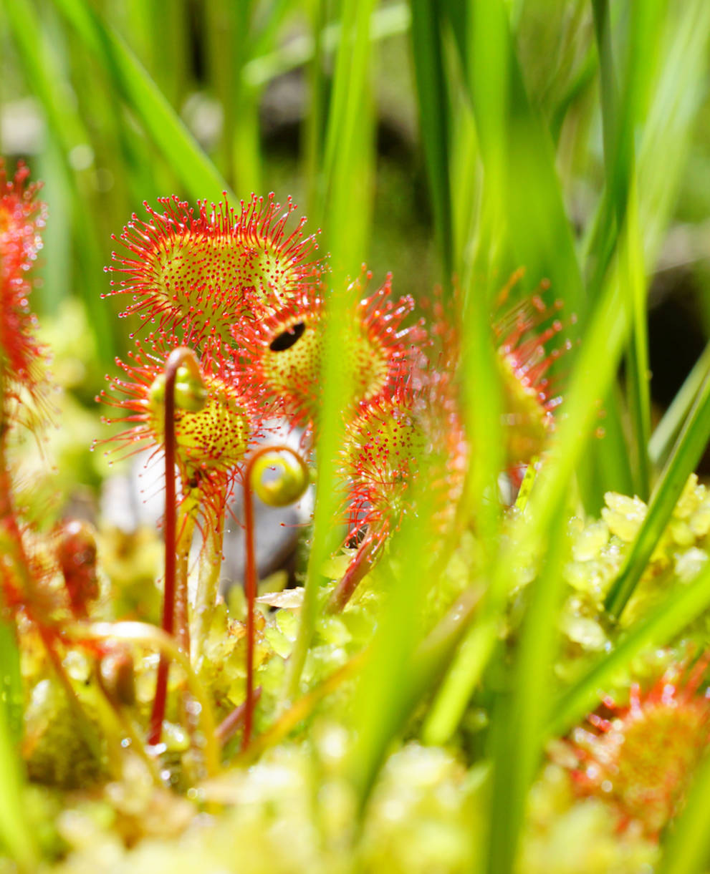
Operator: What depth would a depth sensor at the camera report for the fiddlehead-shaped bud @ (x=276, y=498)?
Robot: 3.2in
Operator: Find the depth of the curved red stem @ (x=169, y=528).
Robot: 3.1in
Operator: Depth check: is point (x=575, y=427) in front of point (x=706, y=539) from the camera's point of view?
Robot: yep
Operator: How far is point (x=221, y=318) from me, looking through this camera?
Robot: 3.3in
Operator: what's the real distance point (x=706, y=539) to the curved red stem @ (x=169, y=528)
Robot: 1.8in
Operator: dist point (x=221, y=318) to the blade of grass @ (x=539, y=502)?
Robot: 1.1in
